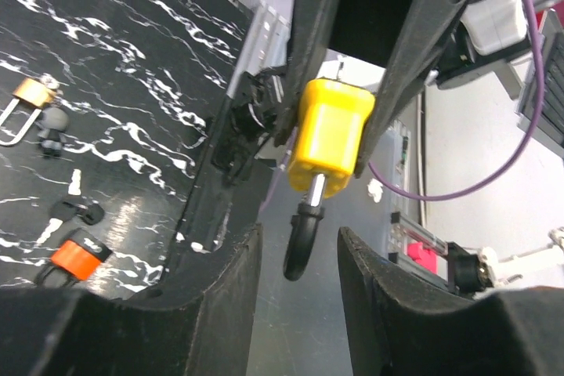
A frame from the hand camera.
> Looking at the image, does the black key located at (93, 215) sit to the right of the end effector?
no
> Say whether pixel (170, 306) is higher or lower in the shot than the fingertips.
Pixel (170, 306) is lower in the shot.
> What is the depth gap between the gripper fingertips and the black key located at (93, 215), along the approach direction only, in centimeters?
14.9 cm along the approach axis.
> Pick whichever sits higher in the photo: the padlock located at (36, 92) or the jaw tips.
The padlock located at (36, 92) is higher in the photo.
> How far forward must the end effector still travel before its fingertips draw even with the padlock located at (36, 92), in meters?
0.241 m from the fingertips.
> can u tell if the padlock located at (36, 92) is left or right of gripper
Pretty sure it's left.
